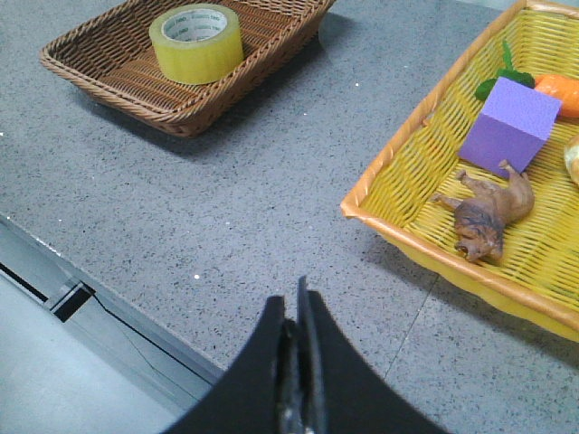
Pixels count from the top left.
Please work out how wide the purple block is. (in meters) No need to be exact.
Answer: 0.06 m.
